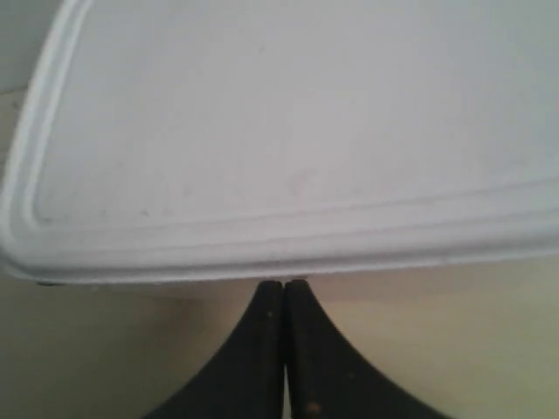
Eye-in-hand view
> Point column 94, row 388 — depth? [centimetres] Just the number.
18.4
> Point column 258, row 397 — depth? [centimetres] Just the number.
6.6
> Point column 152, row 198 — depth? [centimetres] Just the number.
13.9
> Point column 330, row 236 — depth? [centimetres] Just the number.
11.3
> Point column 177, row 372 — depth? [centimetres] Just the number.
17.3
